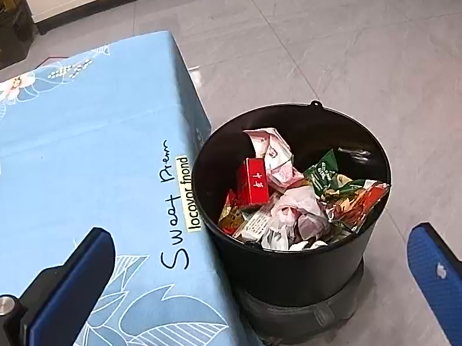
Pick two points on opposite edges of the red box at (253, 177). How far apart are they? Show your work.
Actual size ≈ 5.7 cm
Endpoints: (253, 158), (253, 205)
Apparent size = 205 - 158 = 47 px
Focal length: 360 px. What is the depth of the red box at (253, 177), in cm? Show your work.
Depth = focal length · actual size / apparent size = 360 · 5.7 / 47 = 43.7 cm
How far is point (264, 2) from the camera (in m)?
1.652
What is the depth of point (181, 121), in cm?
47.6
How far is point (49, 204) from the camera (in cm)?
39.1
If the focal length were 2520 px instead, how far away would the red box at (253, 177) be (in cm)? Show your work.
Depth = focal length · actual size / apparent size = 2520 · 5.7 / 47 = 305.6 cm
